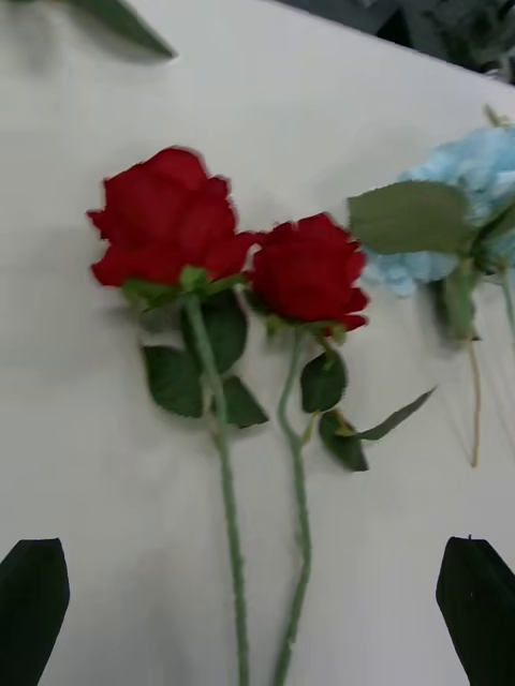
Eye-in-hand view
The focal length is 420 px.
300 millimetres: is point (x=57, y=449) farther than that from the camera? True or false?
False.
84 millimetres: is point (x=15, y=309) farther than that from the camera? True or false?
True.
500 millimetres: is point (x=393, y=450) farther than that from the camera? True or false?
False.
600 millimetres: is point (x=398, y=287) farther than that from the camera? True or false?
False.
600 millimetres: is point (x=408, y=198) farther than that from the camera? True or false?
False.
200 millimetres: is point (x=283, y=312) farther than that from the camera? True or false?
True.
